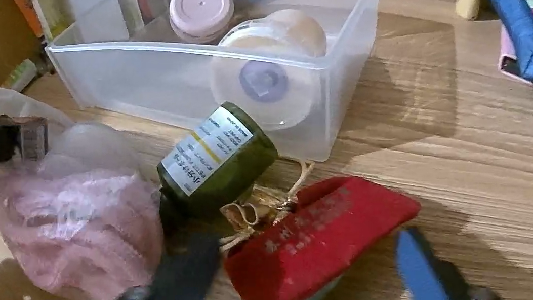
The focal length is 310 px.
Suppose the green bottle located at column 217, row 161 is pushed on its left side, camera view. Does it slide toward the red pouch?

yes

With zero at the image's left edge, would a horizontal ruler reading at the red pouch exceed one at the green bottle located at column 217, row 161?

yes

